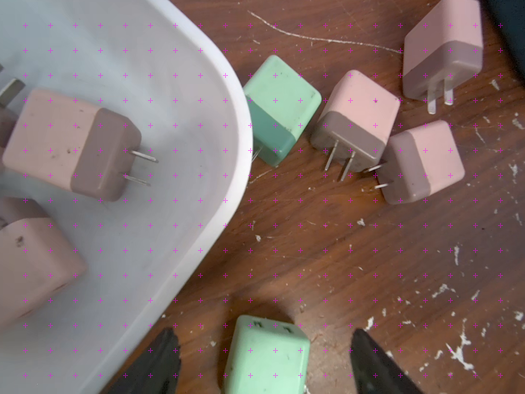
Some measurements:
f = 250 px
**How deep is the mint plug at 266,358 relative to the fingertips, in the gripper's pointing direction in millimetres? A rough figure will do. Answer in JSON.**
{"result_mm": 15}

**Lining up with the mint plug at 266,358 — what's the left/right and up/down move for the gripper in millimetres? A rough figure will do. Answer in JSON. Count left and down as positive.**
{"left_mm": -3, "down_mm": 39}

